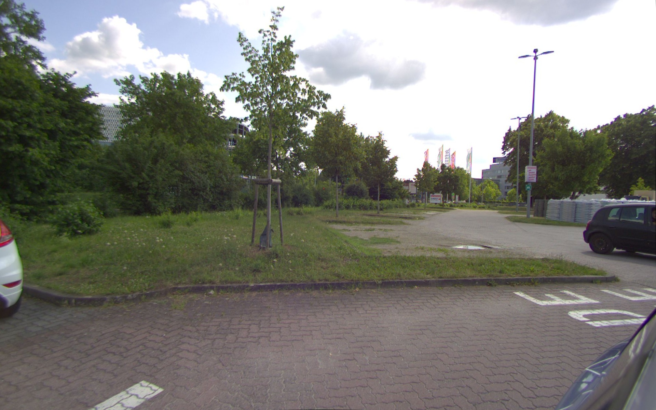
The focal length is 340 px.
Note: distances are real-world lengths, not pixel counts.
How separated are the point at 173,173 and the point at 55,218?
24.6 ft

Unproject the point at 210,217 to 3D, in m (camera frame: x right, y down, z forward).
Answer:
(-4.67, 0.66, 13.95)

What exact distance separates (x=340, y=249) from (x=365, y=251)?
59 cm

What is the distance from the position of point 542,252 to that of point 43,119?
14.9m

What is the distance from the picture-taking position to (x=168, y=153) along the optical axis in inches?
643

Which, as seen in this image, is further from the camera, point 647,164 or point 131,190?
point 647,164

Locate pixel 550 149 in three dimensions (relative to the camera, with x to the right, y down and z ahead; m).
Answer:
(18.14, -3.94, 27.16)

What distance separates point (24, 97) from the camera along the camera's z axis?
401 inches

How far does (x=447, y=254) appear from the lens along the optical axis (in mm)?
7470

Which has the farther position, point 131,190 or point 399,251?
point 131,190

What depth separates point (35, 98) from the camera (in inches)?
407

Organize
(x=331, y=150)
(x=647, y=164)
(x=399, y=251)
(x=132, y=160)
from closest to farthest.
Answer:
(x=399, y=251), (x=132, y=160), (x=331, y=150), (x=647, y=164)

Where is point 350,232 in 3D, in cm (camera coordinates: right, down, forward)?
(97, 109, 1229)

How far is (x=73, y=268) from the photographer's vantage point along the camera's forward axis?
5.58 m

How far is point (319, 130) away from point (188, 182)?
7366mm

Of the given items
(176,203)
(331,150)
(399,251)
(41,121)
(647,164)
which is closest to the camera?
(399,251)

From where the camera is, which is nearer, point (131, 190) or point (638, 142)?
point (131, 190)

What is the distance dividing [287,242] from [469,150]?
68832mm

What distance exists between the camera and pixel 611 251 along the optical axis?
9.04 m

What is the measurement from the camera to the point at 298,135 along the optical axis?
4185cm

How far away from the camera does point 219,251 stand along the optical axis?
6.47 meters

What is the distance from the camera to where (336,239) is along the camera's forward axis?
28.9 feet

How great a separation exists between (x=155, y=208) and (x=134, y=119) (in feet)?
35.5
